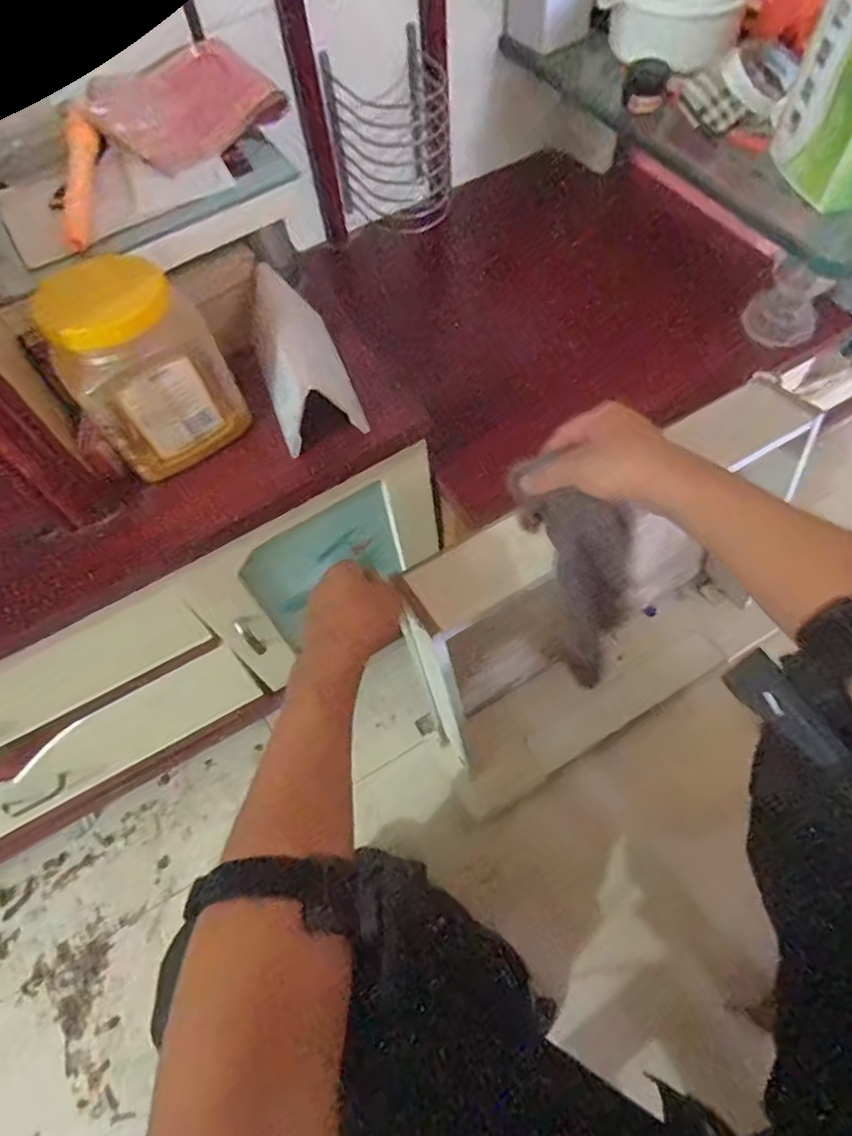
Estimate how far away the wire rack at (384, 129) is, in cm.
76.3
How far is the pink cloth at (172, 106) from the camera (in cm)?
56.7
